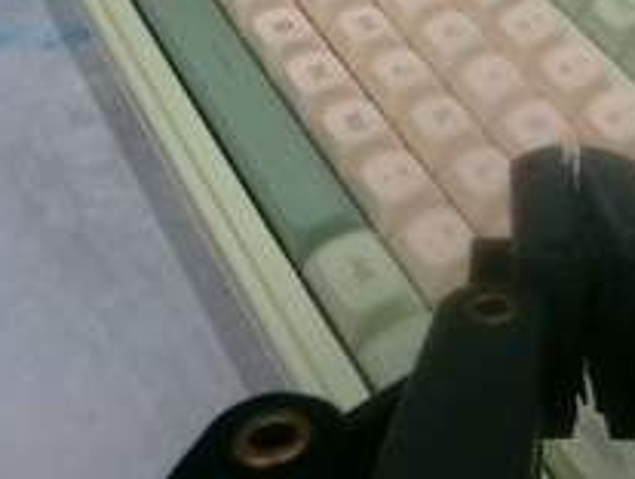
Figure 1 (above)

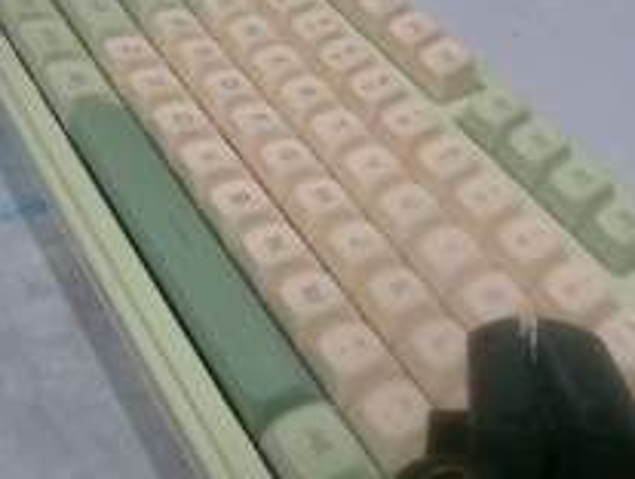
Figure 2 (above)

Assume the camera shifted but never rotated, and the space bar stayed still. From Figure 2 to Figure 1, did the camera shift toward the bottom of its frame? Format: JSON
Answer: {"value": "yes"}
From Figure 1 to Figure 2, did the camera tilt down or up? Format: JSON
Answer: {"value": "up"}
